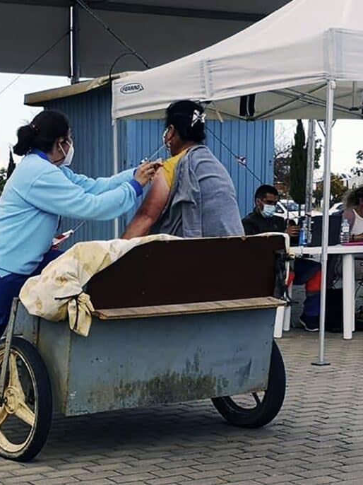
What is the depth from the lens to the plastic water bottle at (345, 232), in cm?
1060.5
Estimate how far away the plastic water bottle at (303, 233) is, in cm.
1063.7
